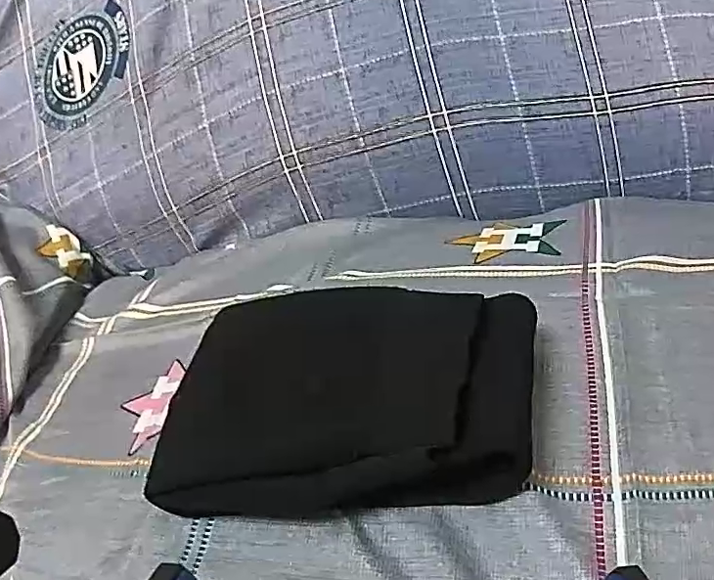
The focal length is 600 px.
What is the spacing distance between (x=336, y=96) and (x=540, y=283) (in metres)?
0.289

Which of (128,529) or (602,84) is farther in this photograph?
(602,84)

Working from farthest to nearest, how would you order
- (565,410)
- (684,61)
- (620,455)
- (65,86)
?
(65,86) > (684,61) > (565,410) > (620,455)

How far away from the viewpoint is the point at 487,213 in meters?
0.606

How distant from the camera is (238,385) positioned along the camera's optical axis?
0.348 m

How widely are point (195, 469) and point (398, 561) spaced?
122 millimetres

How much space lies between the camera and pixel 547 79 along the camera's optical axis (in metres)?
0.537

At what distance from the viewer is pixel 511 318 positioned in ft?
1.095

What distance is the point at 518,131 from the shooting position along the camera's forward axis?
1.840ft

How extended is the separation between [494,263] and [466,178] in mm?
140

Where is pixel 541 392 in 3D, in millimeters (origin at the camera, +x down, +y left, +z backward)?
(60, -111, -347)

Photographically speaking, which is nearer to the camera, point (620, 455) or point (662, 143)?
point (620, 455)

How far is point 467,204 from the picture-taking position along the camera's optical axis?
23.91 inches

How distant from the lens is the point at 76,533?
0.355 m

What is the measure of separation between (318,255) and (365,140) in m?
0.128

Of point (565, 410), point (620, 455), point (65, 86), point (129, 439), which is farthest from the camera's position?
point (65, 86)

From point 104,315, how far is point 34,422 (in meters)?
0.165

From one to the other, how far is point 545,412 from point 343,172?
361mm

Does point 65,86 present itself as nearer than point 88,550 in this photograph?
No

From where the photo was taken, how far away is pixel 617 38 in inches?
19.98

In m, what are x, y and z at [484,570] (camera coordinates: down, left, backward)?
(0.136, -0.062, -0.266)

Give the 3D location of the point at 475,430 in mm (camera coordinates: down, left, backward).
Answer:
(66, -57, -277)

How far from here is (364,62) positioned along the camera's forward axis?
1.881 feet
